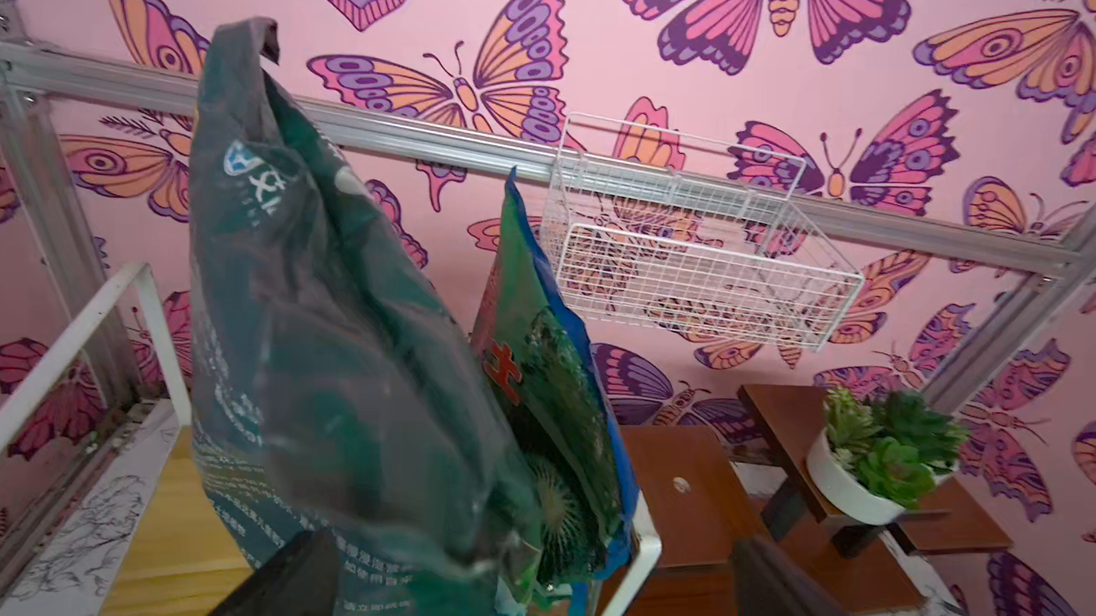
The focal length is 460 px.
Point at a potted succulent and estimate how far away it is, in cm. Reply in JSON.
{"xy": [883, 452], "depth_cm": 38.4}
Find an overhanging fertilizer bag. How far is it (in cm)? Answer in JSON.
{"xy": [530, 337], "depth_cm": 22.1}
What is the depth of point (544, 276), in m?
0.216
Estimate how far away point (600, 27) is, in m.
0.439
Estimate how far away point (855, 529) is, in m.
0.617
